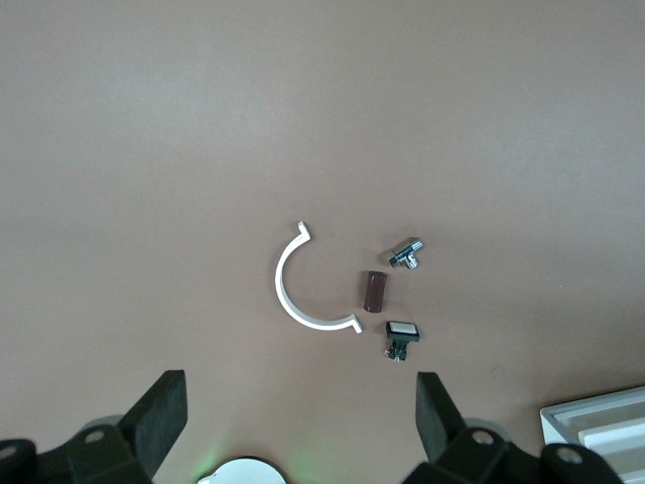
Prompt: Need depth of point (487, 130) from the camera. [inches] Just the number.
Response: 22.9

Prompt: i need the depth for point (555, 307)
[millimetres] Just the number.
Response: 640

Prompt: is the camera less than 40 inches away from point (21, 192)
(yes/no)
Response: yes

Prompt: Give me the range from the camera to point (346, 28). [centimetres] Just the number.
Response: 55.3

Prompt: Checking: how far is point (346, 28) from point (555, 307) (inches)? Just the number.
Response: 21.5

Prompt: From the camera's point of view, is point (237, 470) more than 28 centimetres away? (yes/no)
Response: yes

